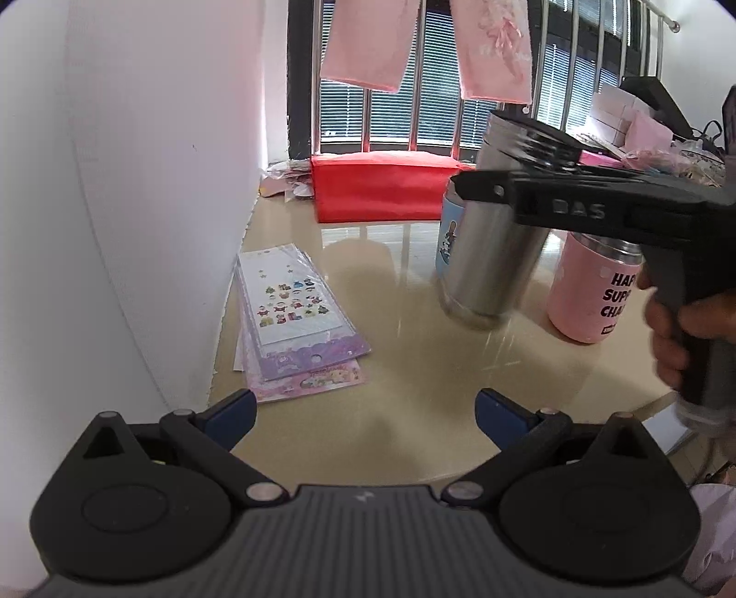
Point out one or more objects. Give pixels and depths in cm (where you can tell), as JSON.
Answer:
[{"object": "beige table", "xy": [414, 349], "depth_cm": 29.1}, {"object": "white wall", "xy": [137, 183], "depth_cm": 13.8}, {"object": "red box", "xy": [381, 188], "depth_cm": 60.6}, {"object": "blue-printed cup", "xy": [448, 243]}, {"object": "pink cup", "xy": [593, 294], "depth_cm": 25.9}]

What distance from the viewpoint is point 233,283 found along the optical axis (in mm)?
369

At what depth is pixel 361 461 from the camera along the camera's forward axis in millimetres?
204

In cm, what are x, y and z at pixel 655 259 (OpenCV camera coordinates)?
(14.2, -2.3, 12.2)

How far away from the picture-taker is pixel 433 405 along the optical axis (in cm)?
24.3

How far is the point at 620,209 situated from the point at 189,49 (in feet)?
0.955

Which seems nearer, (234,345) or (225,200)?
(234,345)

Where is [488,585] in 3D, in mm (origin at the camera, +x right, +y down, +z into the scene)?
(18, 41, 35)

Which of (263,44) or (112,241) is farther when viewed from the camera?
(263,44)

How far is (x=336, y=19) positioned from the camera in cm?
59.0

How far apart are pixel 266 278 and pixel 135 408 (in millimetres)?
256

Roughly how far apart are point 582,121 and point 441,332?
1.096 meters

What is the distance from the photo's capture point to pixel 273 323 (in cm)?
30.7

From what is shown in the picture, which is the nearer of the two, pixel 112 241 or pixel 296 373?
pixel 112 241

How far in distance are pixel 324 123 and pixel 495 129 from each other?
2.807 feet

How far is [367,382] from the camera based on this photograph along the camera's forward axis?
0.259 metres

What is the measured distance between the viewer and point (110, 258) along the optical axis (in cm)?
11.6

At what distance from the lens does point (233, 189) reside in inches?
16.01
